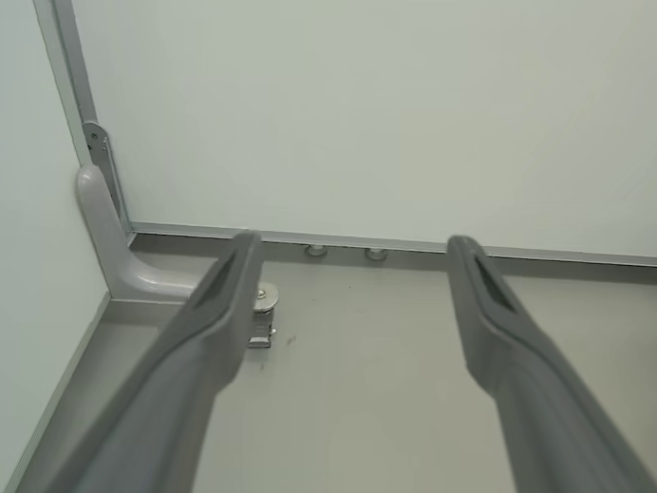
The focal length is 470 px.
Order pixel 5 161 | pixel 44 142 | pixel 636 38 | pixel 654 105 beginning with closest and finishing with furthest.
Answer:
pixel 5 161 < pixel 44 142 < pixel 636 38 < pixel 654 105

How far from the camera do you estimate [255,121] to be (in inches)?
22.74

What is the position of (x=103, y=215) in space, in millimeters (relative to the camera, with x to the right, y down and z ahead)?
(-246, -35, 511)

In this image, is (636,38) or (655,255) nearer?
(636,38)

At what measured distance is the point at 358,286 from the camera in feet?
2.440

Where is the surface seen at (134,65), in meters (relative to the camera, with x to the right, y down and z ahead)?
(-0.225, -0.212, 0.530)

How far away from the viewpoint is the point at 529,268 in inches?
31.79

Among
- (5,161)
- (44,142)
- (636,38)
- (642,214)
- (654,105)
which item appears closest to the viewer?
(5,161)

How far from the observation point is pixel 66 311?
0.487 m

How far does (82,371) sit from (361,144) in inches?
18.11

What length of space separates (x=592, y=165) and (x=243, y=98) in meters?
0.479

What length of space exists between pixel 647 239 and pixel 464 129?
37.9 centimetres

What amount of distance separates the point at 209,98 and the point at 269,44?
0.335ft

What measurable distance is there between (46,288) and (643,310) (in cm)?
85.1

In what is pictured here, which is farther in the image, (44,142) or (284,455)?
(284,455)

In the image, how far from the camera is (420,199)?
660 mm

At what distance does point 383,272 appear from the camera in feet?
2.533

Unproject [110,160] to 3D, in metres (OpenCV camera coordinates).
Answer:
(-0.287, -0.115, 0.610)

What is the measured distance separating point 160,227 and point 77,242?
0.202 meters

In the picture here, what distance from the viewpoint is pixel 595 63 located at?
1.722 feet

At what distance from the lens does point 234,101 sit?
0.560 meters

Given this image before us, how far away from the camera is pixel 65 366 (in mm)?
494

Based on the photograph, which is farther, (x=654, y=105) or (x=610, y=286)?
(x=610, y=286)
